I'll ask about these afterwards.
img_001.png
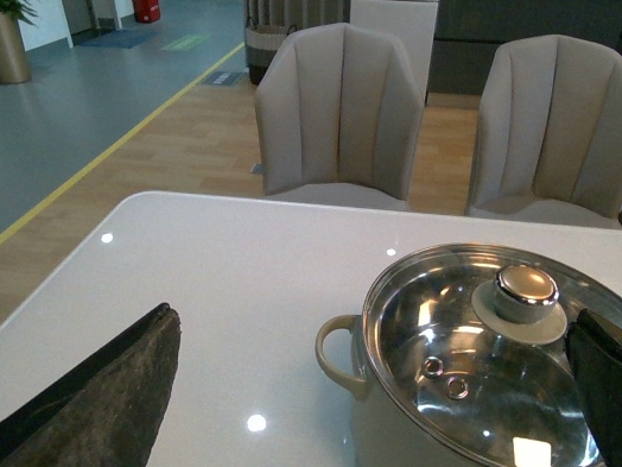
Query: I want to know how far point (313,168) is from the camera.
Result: 60.8 inches
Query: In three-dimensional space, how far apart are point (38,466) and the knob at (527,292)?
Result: 13.2 inches
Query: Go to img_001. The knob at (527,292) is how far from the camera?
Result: 13.2 inches
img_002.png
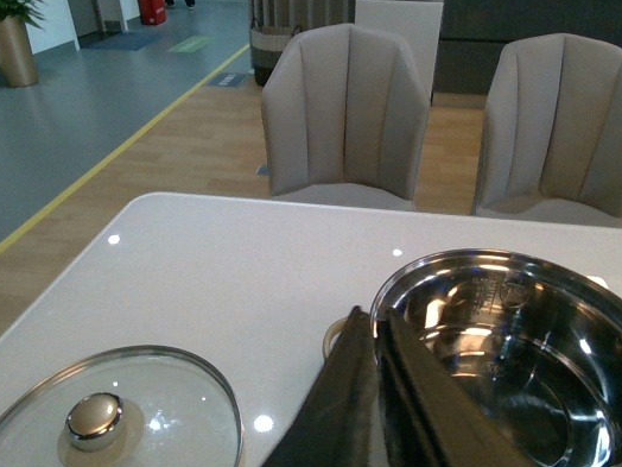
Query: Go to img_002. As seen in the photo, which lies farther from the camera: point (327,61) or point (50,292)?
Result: point (327,61)
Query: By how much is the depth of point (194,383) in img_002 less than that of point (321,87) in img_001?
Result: 34.4 inches
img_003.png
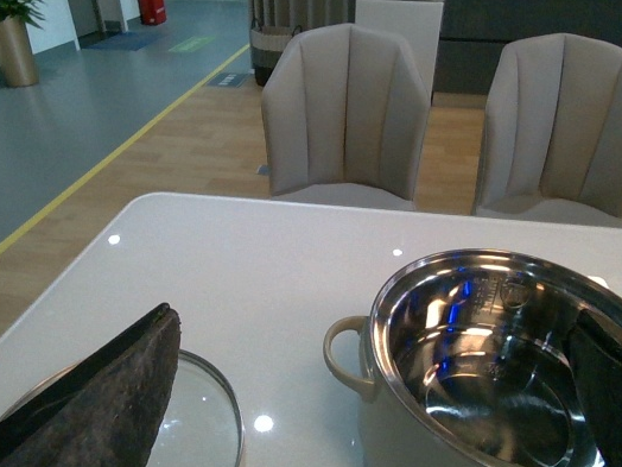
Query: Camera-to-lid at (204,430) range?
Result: 18.5 inches
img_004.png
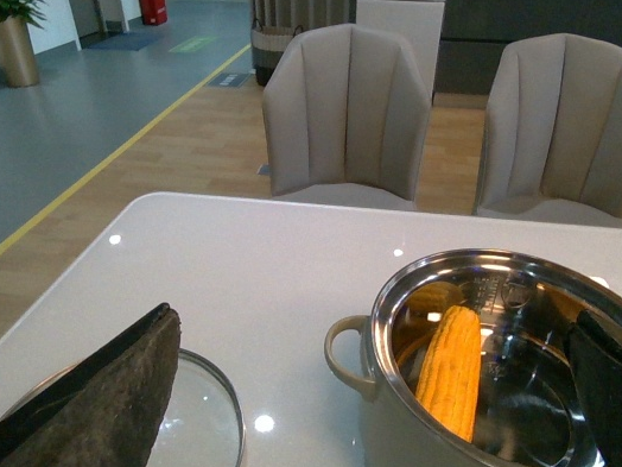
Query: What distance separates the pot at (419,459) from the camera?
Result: 13.2 inches
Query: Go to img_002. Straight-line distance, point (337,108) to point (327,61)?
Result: 5.8 inches
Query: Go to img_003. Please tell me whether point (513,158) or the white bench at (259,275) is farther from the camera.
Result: point (513,158)
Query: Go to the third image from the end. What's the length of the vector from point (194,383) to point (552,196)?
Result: 52.1 inches
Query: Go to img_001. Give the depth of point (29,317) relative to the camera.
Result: 24.0 inches
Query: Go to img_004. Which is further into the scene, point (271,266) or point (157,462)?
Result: point (271,266)
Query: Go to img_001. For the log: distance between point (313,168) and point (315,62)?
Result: 13.3 inches
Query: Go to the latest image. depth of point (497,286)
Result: 18.1 inches
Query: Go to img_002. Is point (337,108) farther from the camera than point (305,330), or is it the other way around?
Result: point (337,108)
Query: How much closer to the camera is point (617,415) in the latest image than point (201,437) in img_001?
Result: 15.0 inches
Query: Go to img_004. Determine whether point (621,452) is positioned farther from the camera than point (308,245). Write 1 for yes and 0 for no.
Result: 0
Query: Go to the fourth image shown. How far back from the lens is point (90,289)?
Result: 26.1 inches
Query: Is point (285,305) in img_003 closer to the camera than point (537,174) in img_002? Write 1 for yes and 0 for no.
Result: 1
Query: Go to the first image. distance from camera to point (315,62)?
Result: 53.4 inches
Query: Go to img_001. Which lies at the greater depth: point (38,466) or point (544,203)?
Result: point (544,203)
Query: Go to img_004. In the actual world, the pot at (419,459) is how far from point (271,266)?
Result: 16.1 inches
